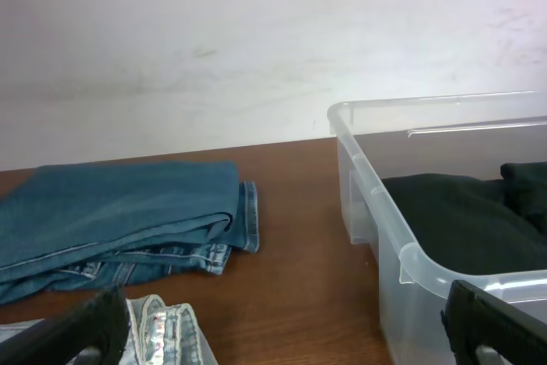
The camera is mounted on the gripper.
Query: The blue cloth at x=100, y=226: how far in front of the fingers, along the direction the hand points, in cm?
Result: Around 20.8 cm forward.
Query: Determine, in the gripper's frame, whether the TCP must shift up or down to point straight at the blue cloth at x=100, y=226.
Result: For pointing at the blue cloth at x=100, y=226, the required vertical shift in the gripper's own frame is down.
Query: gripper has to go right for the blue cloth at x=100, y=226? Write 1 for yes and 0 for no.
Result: 0
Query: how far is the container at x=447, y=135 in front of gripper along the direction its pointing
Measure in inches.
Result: Around 12.1 in forward.
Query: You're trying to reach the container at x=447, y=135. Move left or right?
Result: Confirmed: right.
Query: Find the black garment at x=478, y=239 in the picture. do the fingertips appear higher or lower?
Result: In the picture, the fingertips appear lower than the black garment at x=478, y=239.
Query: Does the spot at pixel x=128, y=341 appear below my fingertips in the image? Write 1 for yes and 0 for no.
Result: 1.
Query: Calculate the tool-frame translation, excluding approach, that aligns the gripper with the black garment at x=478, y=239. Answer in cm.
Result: You'd move 15.9 cm to the right and 9.1 cm down.
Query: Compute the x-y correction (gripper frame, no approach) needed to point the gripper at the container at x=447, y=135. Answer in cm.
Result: To line the gripper up with the container at x=447, y=135 in its own frame, it should move 18.7 cm to the right and 4.8 cm down.
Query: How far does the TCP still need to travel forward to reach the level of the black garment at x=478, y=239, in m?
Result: 0.156 m more.
